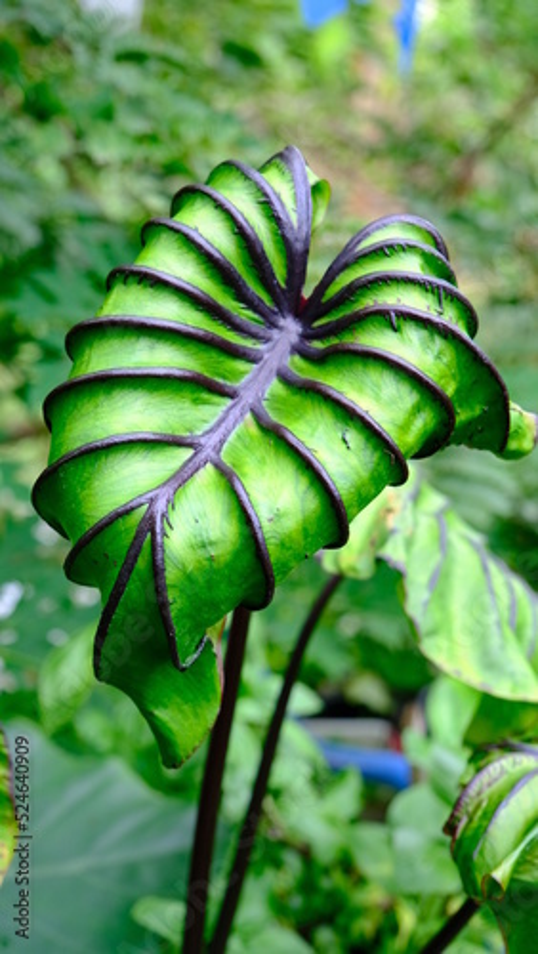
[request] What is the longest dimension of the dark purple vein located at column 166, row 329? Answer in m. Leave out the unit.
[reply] 0.085
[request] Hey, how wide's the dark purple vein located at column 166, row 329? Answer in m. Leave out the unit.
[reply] 0.005
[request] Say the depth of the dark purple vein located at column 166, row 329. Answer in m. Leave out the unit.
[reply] 0.581
